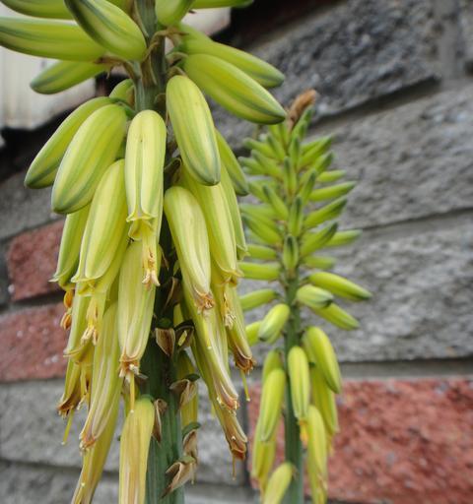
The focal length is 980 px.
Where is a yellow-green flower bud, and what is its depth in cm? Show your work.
Location: (133, 313)
Opposite edges: (131, 400), (135, 242)
Size in the image = √((135 - 131)² + (400 - 242)²) = 158 px
True size ≈ 2.8 cm
Distance = focal length · true size / size in the image = 980 · 2.8 / 158 = 17.4 cm
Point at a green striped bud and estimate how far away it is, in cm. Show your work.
Location: (102, 381)
Opposite edges: (93, 444), (115, 303)
Size in the image = √((115 - 93)² + (444 - 303)²) = 143 px
True size ≈ 2.6 cm
Distance = focal length · true size / size in the image = 980 · 2.6 / 143 = 17.8 cm
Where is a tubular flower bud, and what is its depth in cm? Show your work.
Location: (145, 183)
Opposite edges: (145, 110), (147, 283)
Size in the image = √((147 - 145)² + (283 - 110)²) = 173 px
True size ≈ 3.1 cm
Distance = focal length · true size / size in the image = 980 · 3.1 / 173 = 17.6 cm
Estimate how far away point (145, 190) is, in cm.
17.4
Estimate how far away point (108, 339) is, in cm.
18.2
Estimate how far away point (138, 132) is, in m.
0.179
